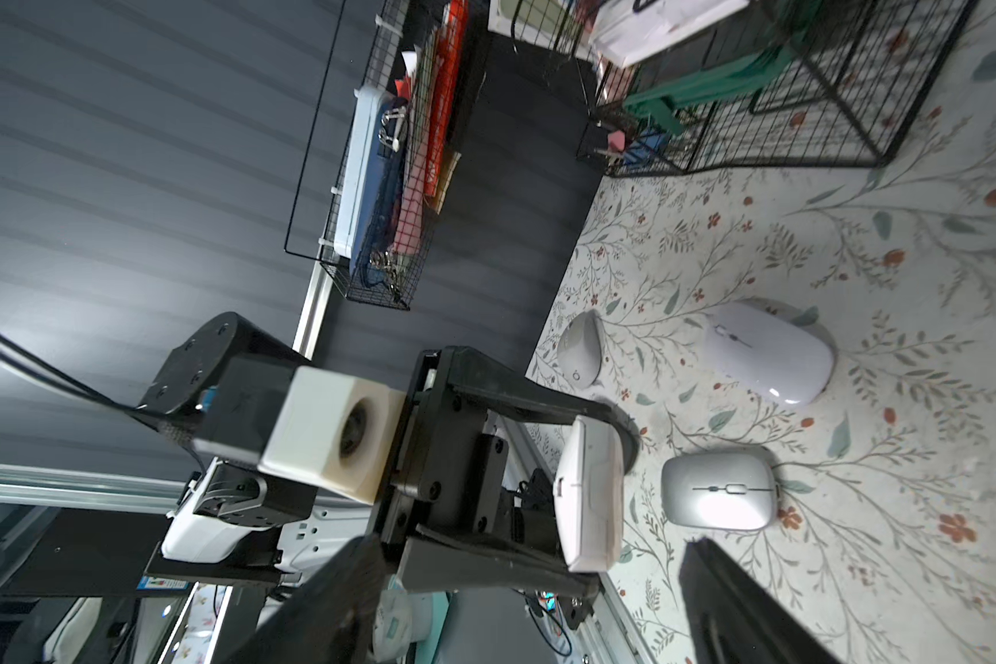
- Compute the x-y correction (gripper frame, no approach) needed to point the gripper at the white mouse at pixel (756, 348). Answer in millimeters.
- 178 millimeters to the right, 59 millimeters down
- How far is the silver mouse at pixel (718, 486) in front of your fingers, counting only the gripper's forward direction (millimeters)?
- 169 millimeters
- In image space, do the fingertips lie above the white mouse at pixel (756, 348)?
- no
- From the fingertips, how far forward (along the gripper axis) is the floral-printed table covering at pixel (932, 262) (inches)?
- 7.1 inches
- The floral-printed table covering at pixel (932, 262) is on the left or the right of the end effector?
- right
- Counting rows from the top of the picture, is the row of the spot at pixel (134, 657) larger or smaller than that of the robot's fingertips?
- larger
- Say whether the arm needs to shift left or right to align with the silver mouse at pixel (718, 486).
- right
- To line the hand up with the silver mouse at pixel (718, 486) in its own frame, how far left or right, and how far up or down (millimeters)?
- 148 millimeters to the right, 153 millimeters down
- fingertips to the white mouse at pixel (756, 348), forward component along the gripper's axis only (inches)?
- 8.5 inches
